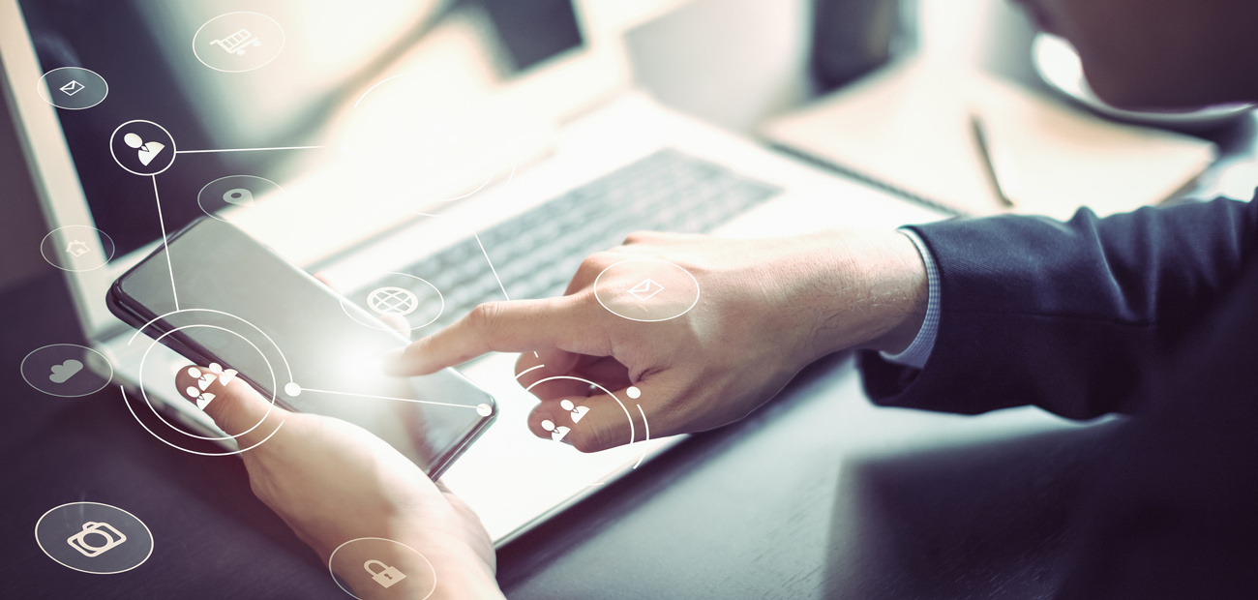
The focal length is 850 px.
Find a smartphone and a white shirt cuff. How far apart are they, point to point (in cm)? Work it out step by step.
Smartphone: at (296, 343), depth: about 29.9 cm
White shirt cuff: at (931, 314), depth: about 36.0 cm
Difference in the image plane: about 24.5 cm
Depth difference = 36.0 - 29.9 = 6.1 cm
Distance = sqrt(difference in the image plane^2 + depth difference^2) = sqrt(24.5^2 + 6.1^2) = 25.2 cm
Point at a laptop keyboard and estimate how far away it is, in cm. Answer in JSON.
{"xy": [578, 231], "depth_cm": 39.4}
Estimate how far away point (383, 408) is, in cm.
29.8
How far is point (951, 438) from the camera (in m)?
0.370
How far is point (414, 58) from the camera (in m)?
0.400
